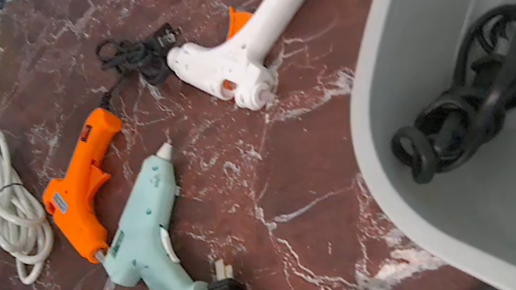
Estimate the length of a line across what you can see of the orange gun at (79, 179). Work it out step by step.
True size ~ 11.2 cm
Edges: (72, 245), (87, 118)
Apparent size = sqrt((87 - 72)**2 + (245 - 118)**2) = 128 px
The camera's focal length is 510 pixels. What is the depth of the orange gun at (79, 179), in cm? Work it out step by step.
Depth = focal length * true size / apparent size = 510 * 11.2 / 128 = 44.6 cm
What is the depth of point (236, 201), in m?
0.385
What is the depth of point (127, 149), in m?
0.474
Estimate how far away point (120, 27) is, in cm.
52.9
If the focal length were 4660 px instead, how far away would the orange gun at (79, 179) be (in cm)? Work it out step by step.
Depth = focal length * true size / apparent size = 4660 * 11.2 / 128 = 407.8 cm
